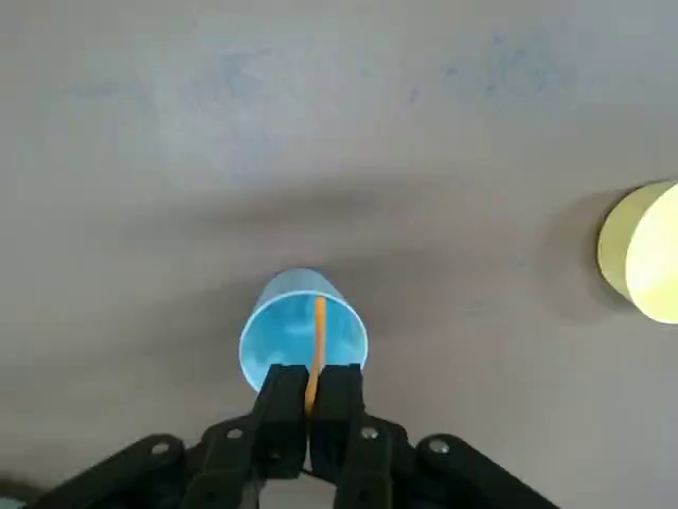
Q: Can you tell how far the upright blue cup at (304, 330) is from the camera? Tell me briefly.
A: Estimated at 32.0 cm.
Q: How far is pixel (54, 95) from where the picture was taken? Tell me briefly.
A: Looks like 26.1 cm.
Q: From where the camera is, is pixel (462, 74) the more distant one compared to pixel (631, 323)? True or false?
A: false
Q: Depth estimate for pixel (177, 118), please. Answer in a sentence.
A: It's about 27.5 cm away.
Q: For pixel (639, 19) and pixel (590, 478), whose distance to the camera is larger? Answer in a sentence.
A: That's pixel (590, 478).
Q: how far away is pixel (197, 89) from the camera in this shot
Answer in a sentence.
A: I'd estimate 27.2 cm.
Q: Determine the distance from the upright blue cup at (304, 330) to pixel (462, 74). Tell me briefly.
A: Estimated: 22.4 cm.
